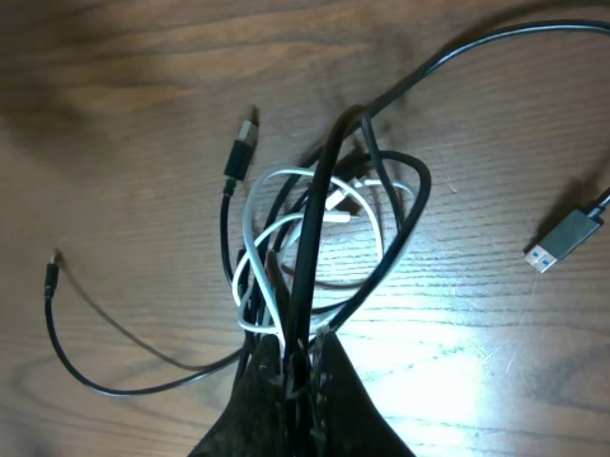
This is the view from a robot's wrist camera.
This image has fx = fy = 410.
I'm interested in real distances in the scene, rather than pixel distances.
> Straight-line distance, the spot at pixel [93, 248] to the spot at pixel [385, 184]?
21.7 cm
> How far is the spot at pixel [93, 248] beyond the spot at pixel [413, 179] as seen from the camera?
7.2 cm
> From the camera, how far is the spot at pixel [276, 133]?
23.7 cm
> How far is the spot at pixel [437, 349] from the spot at pixel [167, 165]?
20.6 cm
> Give me the range from the camera to the spot at pixel [601, 338].
23.2 cm
